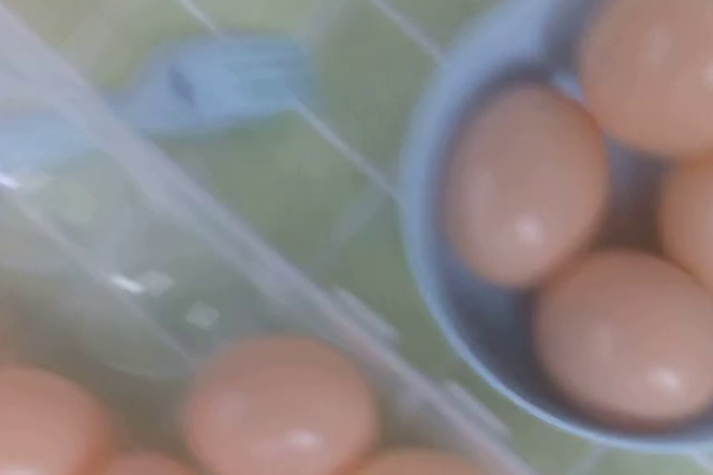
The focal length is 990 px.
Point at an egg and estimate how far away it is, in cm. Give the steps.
Pixel: (529, 147)
Edges: (457, 252), (590, 119)
Apparent span = √((590 - 457)² + (252 - 119)²) = 188 px
Physical span ≈ 5.3 cm
Depth = focal length · physical span / apparent span = 990 · 5.3 / 188 = 27.9 cm
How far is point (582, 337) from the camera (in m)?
0.267
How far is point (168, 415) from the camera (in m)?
0.320
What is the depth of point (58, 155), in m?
0.331
